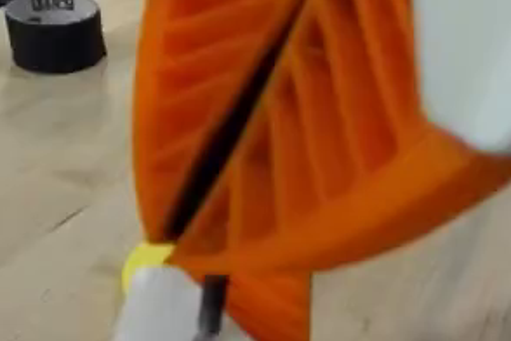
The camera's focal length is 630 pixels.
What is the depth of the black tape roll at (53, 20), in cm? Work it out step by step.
Actual size ~ 8.2 cm
Opposite edges: (9, 39), (102, 26)
Size in pixels = sqrt((102 - 9)**2 + (39 - 26)**2) = 94 px
Distance from the camera = focal length * actual size / size in pixels = 630 * 8.2 / 94 = 55.0 cm
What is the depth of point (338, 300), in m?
0.387
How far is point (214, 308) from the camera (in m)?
0.136
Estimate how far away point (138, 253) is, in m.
0.381
